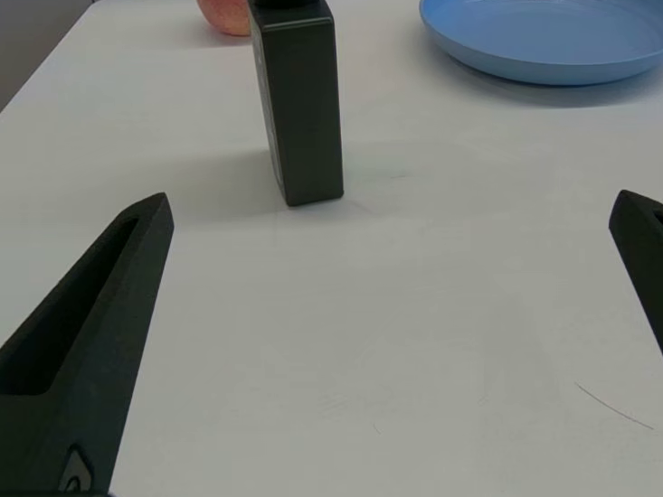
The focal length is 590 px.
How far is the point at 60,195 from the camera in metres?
0.345

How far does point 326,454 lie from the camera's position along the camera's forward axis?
212mm

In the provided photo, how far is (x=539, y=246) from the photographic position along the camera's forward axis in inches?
11.13

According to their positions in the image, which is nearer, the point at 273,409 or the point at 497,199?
the point at 273,409

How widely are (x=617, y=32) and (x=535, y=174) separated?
0.205 meters

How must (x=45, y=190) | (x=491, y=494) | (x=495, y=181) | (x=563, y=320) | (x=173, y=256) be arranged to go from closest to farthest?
(x=491, y=494) → (x=563, y=320) → (x=173, y=256) → (x=495, y=181) → (x=45, y=190)

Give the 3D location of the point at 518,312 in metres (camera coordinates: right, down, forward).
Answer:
(0.082, 0.028, 0.254)

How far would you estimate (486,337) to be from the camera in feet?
0.804

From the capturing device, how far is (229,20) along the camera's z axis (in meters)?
0.474

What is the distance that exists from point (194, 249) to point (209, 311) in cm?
4.4

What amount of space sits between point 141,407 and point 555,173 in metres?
0.245

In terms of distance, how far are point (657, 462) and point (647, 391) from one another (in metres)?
0.029

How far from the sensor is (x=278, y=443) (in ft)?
0.712

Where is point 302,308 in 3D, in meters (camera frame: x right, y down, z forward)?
(-0.013, 0.027, 0.266)

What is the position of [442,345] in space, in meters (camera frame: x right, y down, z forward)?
(0.047, 0.041, 0.244)

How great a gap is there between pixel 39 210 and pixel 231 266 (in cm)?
12.8

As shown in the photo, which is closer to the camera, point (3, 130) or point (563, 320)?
point (563, 320)

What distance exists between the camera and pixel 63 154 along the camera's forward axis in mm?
379

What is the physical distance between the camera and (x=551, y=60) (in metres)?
0.419

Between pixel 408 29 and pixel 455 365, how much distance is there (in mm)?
342

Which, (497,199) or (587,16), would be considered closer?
(497,199)

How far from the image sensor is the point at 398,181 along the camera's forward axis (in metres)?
0.331

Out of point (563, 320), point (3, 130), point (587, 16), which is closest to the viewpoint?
point (563, 320)
